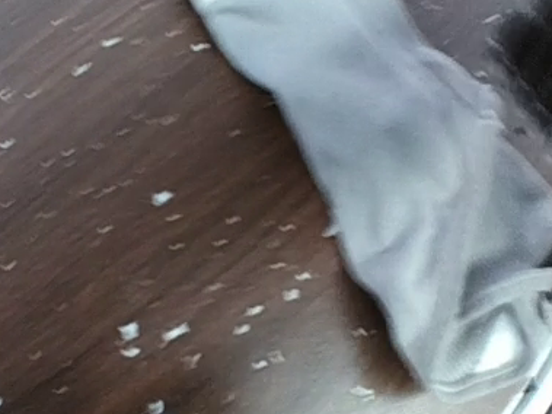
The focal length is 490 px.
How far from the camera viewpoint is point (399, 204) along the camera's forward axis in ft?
0.571

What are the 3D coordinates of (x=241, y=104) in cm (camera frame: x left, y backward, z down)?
(1.4, -19.9, -4.2)

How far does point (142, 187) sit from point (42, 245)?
0.044 m

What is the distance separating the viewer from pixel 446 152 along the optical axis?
17.6 centimetres

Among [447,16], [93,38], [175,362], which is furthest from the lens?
[447,16]

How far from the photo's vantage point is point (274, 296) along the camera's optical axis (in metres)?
0.173

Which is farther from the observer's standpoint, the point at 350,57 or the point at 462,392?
the point at 350,57

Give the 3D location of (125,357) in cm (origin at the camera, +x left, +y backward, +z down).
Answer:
(5.1, -15.7, 5.2)

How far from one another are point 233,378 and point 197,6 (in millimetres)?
155

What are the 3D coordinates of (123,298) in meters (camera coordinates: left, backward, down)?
(0.053, -0.164, 0.032)

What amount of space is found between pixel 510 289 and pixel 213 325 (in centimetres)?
10.3

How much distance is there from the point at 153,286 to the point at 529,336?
136mm

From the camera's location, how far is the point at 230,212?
0.182 metres

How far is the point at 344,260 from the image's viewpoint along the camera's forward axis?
7.18 inches

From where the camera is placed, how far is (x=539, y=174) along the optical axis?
21.1 cm

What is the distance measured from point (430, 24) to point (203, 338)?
0.190 meters

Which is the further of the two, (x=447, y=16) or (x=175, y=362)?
(x=447, y=16)

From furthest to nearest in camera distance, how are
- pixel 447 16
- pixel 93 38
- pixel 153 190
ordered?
1. pixel 447 16
2. pixel 93 38
3. pixel 153 190

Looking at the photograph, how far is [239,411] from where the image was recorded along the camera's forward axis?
15.7 centimetres

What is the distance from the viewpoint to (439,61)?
0.207 meters

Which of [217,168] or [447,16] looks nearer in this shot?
[217,168]

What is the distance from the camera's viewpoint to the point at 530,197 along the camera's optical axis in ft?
0.625
